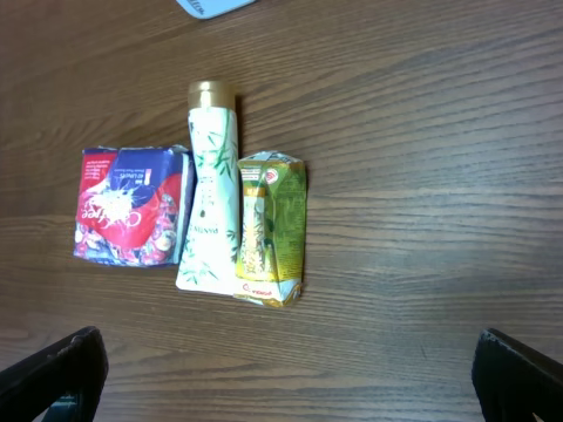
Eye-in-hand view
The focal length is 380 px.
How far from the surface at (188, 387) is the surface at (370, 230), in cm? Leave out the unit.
26.1
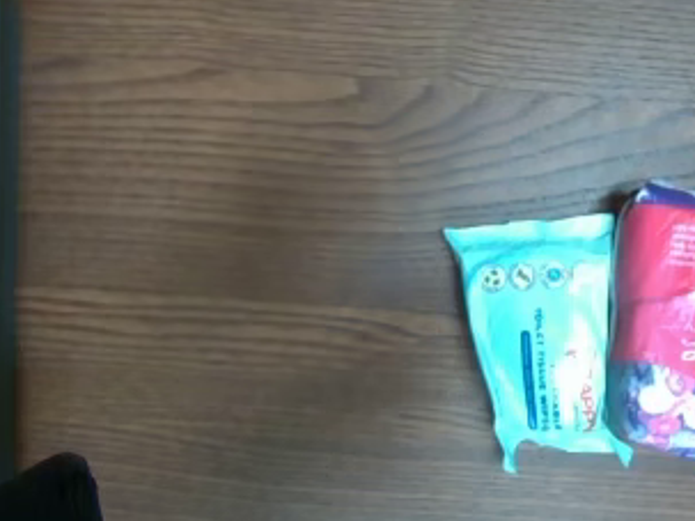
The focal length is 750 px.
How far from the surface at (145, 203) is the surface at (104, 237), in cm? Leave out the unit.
2.8
